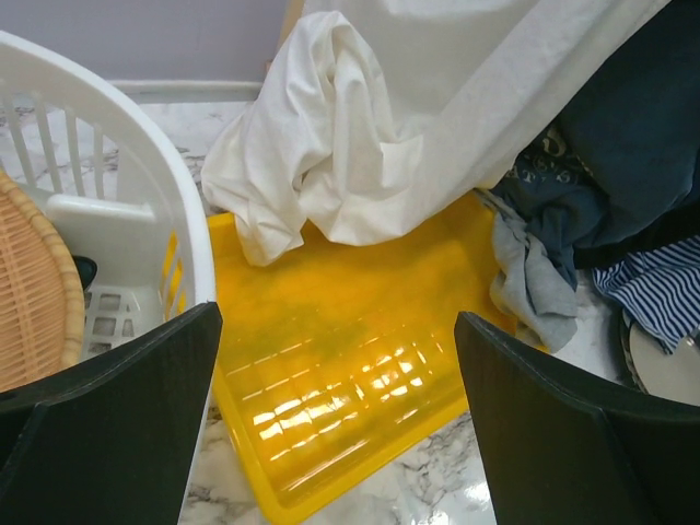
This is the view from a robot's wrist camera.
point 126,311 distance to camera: 36.4cm
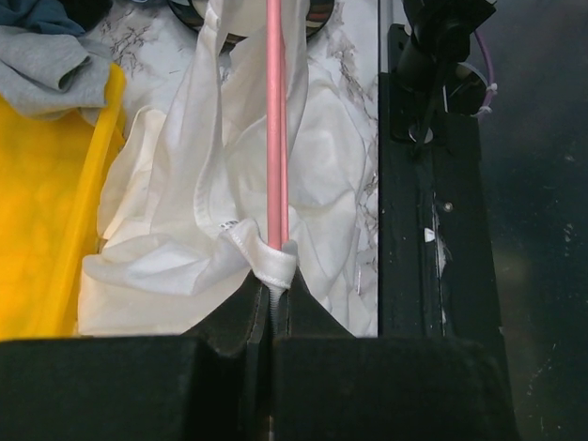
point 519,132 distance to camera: 46.9cm
